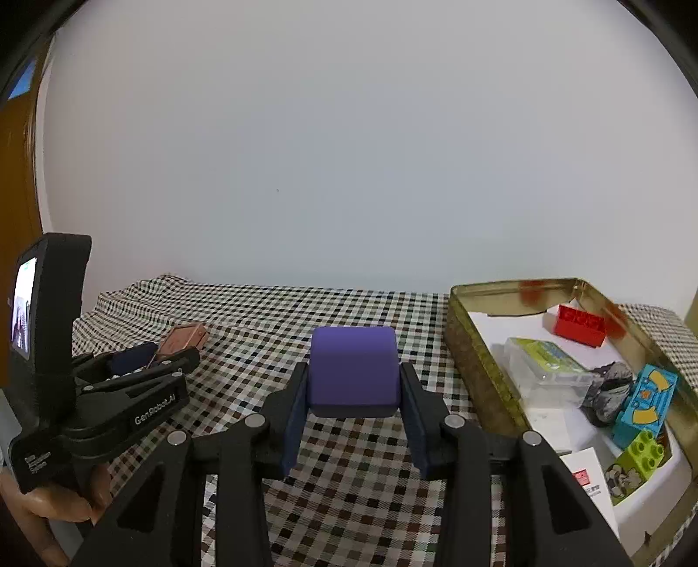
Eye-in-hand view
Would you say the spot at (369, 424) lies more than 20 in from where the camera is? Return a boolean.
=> false
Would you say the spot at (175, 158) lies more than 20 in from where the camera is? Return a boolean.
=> false
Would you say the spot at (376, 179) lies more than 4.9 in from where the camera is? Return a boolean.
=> true
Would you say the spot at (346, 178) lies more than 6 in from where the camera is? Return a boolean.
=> true
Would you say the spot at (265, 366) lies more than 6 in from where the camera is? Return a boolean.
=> true
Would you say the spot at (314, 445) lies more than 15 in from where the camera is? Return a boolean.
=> false
